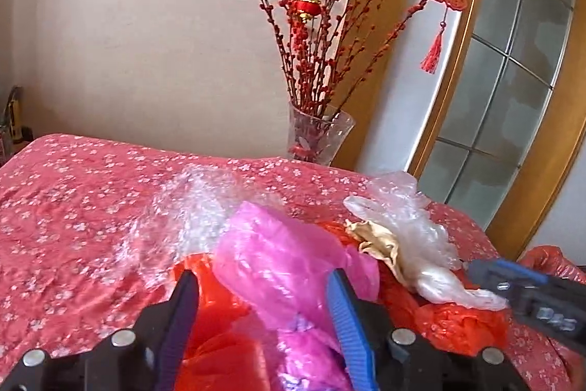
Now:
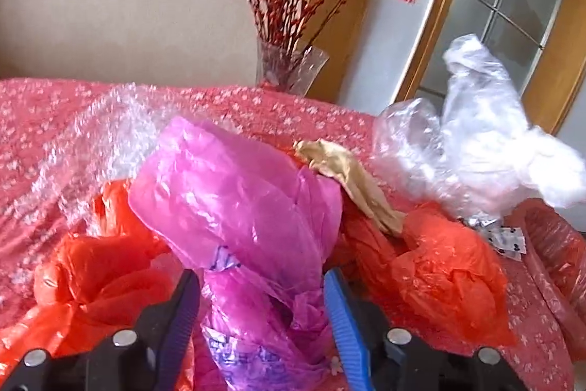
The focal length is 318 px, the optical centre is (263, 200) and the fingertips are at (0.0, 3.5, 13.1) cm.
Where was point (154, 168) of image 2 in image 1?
[231, 247]
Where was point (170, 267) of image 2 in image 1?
[248, 327]
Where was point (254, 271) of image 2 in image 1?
[321, 331]
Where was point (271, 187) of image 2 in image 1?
[328, 265]
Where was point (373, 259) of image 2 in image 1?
[402, 314]
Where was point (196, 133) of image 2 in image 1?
[265, 219]
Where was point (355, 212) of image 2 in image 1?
[392, 281]
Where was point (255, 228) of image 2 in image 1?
[319, 299]
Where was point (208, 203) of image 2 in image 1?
[283, 279]
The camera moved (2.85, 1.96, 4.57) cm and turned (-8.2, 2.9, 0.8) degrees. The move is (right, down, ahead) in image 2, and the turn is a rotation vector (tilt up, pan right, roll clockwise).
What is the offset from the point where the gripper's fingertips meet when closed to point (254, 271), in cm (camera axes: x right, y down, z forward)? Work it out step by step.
Match in image 1: (321, 331)
Lens distortion: too large to triangulate
Depth ~ 13.3 cm
Right of the camera = (x - centre x) * depth / focal length = (254 - 263) * 13.3 / 318 = -0.4 cm
Down from the camera = (y - centre y) * depth / focal length = (271 - 200) * 13.3 / 318 = 3.0 cm
Offset = (right, down, depth) - fingertips = (-0.4, 3.0, 13.3) - (0.0, 3.5, 13.1) = (-0.4, -0.5, 0.2) cm
Between the fingers? yes
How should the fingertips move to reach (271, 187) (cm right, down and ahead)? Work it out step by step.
Match in image 1: (328, 265)
Lens distortion: small
Without the rotation = (328, 265) rotated by (8.2, -2.9, -0.8) degrees = (311, 217)
Shift in x = 311 - 271 = 40 px
Pixels from centre = 311 - 263 = 48 px
Depth = (focal length * move right - pixels from centre * move ahead) / shift = (318 * 2.85 - 48 * 4.57) / 40 = (906.3 - 219.36) / 40 = 686.94 / 40 = 17.2 cm
Right of the camera = (x - centre x) * depth / focal length = (271 - 263) * 17.2 / 318 = 0.4 cm
Down from the camera = (y - centre y) * depth / focal length = (187 - 200) * 17.2 / 318 = -0.7 cm
Offset = (right, down, depth) - fingertips = (0.4, -0.7, 17.2) - (0.0, 3.5, 13.1) = (0.4, -4.2, 4.1) cm
Between the fingers? no
